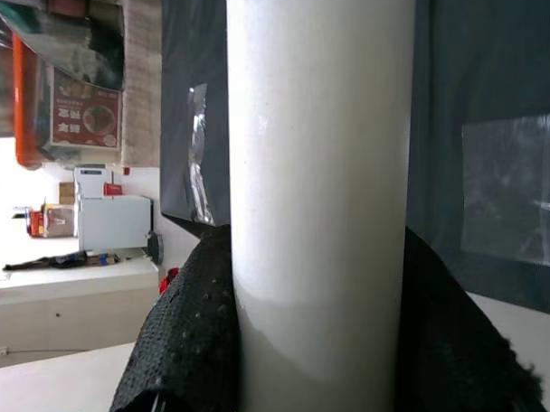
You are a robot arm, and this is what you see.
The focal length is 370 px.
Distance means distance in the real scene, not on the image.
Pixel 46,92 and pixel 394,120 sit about 103.4 cm from each other.
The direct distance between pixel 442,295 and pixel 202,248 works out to 4.6 cm.
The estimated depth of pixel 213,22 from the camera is 39.0 cm.
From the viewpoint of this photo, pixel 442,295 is 6.4 cm away.
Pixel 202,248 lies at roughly 7.6 cm from the camera.
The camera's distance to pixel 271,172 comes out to 6.0 cm.
